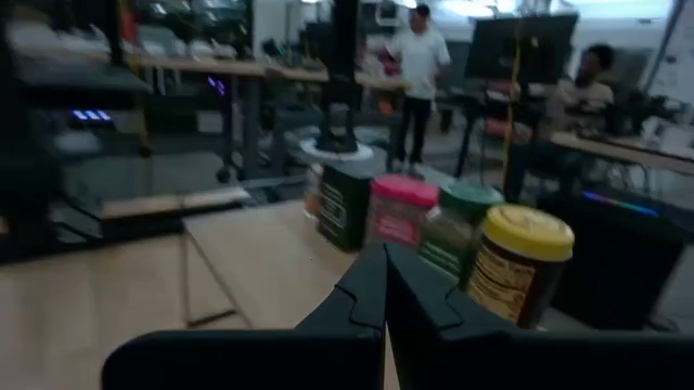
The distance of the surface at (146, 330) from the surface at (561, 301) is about 7 feet.
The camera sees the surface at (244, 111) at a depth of 8 feet.
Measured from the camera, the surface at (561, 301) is 6 feet away.
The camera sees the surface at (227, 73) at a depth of 8 feet.
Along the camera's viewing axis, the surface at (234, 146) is 9 feet out.
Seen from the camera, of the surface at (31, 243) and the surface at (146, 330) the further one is the surface at (31, 243).
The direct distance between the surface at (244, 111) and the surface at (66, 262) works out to 7 feet.
